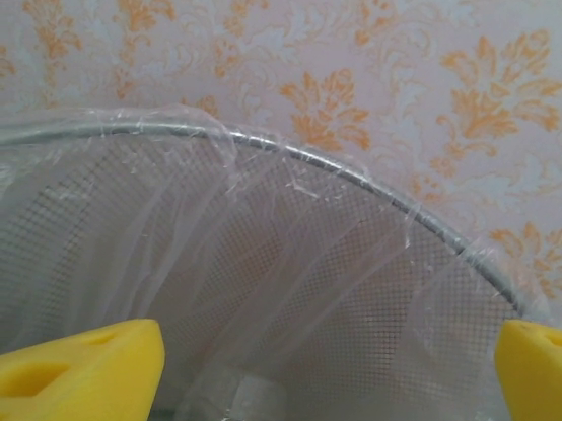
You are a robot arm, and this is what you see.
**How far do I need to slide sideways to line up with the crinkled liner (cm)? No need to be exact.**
1 cm to the left.

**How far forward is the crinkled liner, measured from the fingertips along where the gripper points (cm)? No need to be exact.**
The crinkled liner: 11 cm.

